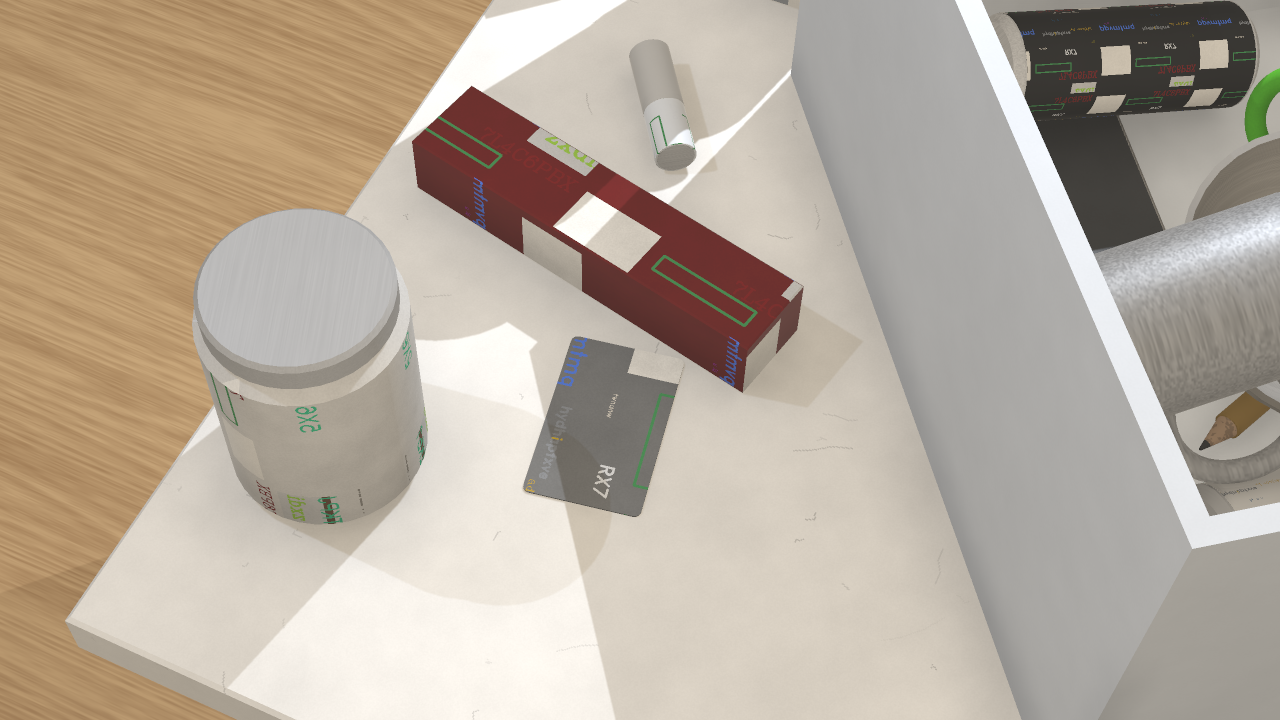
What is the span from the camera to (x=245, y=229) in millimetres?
775

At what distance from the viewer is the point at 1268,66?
3.262 ft

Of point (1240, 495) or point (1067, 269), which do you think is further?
point (1240, 495)

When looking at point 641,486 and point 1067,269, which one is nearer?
point 1067,269

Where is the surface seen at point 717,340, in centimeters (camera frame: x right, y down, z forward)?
(3.5, -0.9, 86.2)

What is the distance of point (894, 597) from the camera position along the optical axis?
2.708ft

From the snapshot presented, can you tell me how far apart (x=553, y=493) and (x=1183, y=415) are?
29.0 centimetres

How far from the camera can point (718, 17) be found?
1010mm

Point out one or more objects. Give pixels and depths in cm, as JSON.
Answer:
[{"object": "battery", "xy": [662, 105], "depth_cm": 94.9}, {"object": "jar", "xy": [311, 364], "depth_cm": 74.0}]

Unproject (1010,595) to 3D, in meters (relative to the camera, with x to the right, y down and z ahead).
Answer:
(0.151, 0.096, 0.780)

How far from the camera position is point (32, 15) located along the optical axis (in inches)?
71.59

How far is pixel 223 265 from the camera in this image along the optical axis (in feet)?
2.508

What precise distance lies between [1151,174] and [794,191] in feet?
0.585

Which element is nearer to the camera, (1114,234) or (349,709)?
(349,709)

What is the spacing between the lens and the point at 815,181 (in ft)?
3.119

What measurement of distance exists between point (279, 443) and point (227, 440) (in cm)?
4.6

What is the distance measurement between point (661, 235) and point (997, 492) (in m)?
0.206

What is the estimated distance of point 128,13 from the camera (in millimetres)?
1822
